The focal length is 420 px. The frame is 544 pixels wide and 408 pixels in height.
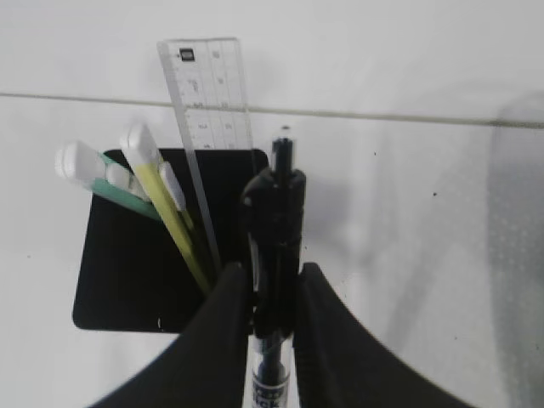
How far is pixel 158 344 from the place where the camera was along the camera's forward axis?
0.249m

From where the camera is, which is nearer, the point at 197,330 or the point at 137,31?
the point at 197,330

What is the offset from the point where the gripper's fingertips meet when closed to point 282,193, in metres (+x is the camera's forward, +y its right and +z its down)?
(-0.021, 0.003, -0.024)

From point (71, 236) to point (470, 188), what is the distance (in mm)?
257

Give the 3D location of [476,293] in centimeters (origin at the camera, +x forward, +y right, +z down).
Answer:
(24.4, 11.8, 6.1)

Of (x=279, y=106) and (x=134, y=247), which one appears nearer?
(x=134, y=247)

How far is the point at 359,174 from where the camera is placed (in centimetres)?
27.1

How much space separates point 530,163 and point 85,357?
297 millimetres

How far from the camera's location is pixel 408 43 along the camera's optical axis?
0.972 feet

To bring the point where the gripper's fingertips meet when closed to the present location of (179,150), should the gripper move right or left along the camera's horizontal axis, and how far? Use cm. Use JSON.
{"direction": "left", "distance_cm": 3.9}

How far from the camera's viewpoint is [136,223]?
0.191m

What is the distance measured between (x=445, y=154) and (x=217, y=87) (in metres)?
0.175

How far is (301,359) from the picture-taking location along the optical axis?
10.1cm

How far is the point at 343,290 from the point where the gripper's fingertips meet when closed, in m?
0.141

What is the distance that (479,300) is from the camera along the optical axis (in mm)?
243

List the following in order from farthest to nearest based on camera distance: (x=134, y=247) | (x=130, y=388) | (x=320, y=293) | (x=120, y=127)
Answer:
(x=120, y=127), (x=134, y=247), (x=320, y=293), (x=130, y=388)

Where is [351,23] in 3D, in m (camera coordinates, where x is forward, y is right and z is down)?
(0.307, 0.057, -0.121)

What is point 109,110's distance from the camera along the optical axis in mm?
302

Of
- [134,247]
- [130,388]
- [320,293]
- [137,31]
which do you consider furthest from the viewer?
[137,31]

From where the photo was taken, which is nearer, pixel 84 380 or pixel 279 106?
pixel 84 380

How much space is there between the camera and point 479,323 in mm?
239

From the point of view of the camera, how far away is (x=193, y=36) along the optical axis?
316 mm

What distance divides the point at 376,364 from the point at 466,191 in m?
0.220

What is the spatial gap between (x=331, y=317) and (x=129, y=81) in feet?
0.898

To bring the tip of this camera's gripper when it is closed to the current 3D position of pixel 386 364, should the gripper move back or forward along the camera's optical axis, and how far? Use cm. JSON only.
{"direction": "back", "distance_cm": 5.1}

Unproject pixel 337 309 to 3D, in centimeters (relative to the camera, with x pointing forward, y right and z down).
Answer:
(9.0, 1.4, 2.6)

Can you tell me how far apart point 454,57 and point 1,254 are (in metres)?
0.331
